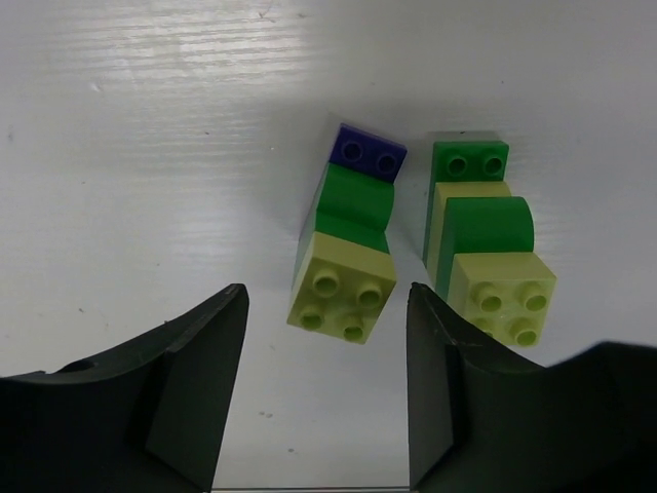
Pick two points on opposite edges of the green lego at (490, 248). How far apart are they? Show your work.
Real span ~ 3.5 cm
Edge pixels: (440, 248), (532, 248)
Apparent span = 532 - 440 = 92 px
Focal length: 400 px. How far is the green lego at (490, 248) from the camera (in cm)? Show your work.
Depth = focal length * real span / apparent span = 400 * 3.5 / 92 = 15.2 cm
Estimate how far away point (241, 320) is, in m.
0.142
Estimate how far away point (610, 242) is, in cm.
20.8
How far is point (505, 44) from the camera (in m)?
0.164
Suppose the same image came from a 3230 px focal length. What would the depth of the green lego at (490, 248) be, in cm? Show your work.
Depth = focal length * real span / apparent span = 3230 * 3.5 / 92 = 122.9 cm
